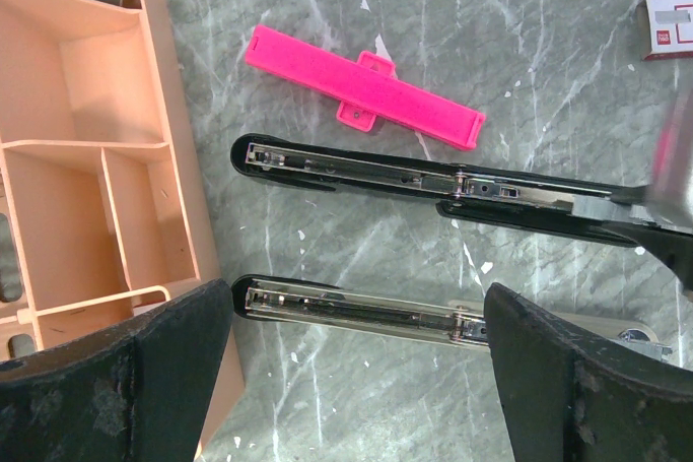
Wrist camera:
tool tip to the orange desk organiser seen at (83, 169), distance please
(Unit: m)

0.205

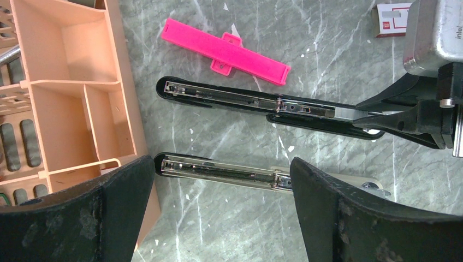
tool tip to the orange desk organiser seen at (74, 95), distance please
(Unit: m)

0.205

